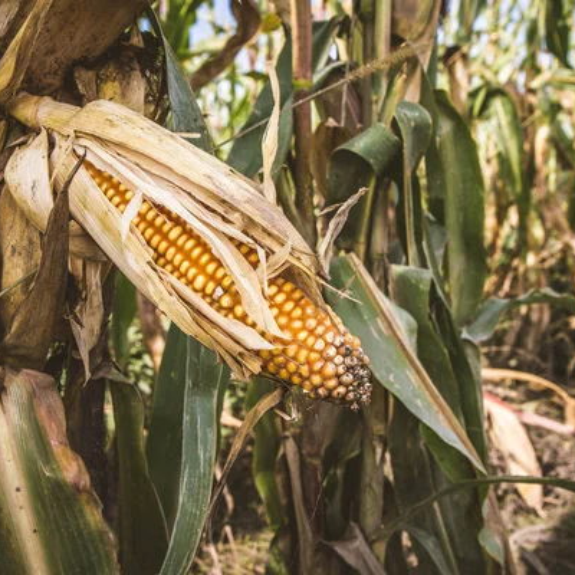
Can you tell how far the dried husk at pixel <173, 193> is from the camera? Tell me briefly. About 48.3 cm from the camera.
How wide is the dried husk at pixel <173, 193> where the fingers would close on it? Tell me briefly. About 7.3 cm, judging by the image.
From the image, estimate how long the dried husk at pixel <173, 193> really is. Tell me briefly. That's around 18.9 cm.
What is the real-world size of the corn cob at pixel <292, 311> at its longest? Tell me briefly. My estimate is 17.5 cm.
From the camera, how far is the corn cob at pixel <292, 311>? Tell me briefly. Roughly 46.3 cm from the viewpoint.
